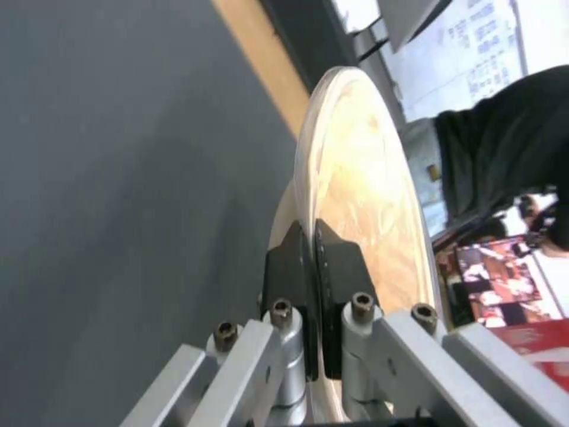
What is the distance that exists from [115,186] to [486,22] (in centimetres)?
292.8

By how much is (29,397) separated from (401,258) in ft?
0.725

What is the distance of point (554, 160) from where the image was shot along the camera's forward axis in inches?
36.85

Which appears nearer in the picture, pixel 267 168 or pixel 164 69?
pixel 164 69

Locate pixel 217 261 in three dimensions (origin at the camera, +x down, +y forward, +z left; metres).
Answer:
(0.026, 0.228, 0.053)

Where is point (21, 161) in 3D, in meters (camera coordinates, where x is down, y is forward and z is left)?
(-0.020, 0.135, 0.126)

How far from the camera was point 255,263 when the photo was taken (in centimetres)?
27.0

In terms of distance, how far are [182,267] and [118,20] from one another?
0.146m

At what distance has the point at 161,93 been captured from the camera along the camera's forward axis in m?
0.228

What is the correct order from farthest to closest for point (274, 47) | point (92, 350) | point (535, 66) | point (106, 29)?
point (535, 66) > point (274, 47) > point (106, 29) > point (92, 350)

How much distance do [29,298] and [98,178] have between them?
6.0cm

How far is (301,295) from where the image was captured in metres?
0.107

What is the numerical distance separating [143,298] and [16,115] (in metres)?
0.092

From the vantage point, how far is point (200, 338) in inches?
7.60

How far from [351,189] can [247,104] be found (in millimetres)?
181

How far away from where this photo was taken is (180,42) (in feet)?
0.876

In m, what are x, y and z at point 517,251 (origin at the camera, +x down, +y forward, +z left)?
(0.129, 1.496, -1.222)

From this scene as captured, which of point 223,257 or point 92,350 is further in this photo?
point 223,257

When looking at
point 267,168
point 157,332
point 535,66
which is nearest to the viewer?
point 157,332

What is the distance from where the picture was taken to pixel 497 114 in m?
1.036

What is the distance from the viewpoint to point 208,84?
0.286 metres

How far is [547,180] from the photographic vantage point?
3.158 feet

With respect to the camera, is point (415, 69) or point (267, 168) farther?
point (415, 69)
